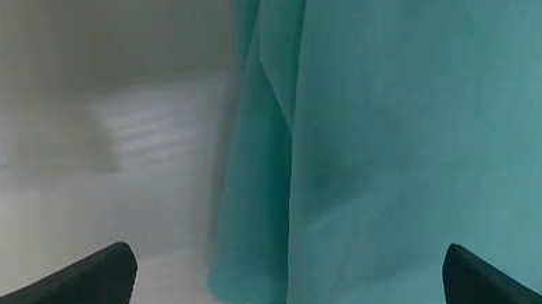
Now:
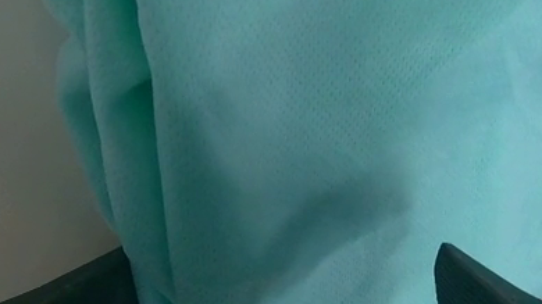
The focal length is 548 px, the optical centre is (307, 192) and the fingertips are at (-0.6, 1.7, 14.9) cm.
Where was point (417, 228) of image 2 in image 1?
[521, 120]
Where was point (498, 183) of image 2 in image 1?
out of view
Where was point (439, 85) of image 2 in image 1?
out of view
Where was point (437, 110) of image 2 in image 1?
out of view
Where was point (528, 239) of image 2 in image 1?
out of view
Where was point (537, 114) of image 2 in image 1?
out of view
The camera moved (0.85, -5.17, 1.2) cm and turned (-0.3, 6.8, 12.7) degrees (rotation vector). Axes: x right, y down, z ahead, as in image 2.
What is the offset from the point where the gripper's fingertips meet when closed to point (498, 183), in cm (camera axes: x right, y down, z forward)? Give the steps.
In image 1: out of view, so can't triangulate
Estimated depth ≈ 19.0 cm
Right of the camera = (x - centre x) × depth / focal length = (498 - 307) × 19.0 / 548 = 6.6 cm
Down from the camera = (y - centre y) × depth / focal length = (183 - 192) × 19.0 / 548 = -0.3 cm
From the fingertips = (right, down, depth) - fingertips = (6.6, -0.3, 19.0) - (-0.6, 1.7, 14.9) = (7.2, -2.0, 4.1) cm
Is that point where the fingertips would close? no
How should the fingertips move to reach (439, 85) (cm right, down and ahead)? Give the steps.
In image 1: out of view, so can't triangulate
Estimated depth ≈ 14.8 cm
Right of the camera = (x - centre x) × depth / focal length = (439 - 307) × 14.8 / 548 = 3.6 cm
Down from the camera = (y - centre y) × depth / focal length = (85 - 192) × 14.8 / 548 = -2.9 cm
From the fingertips = (right, down, depth) - fingertips = (3.6, -2.9, 14.8) - (-0.6, 1.7, 14.9) = (4.2, -4.6, -0.1) cm
Is that point where the fingertips would close? no
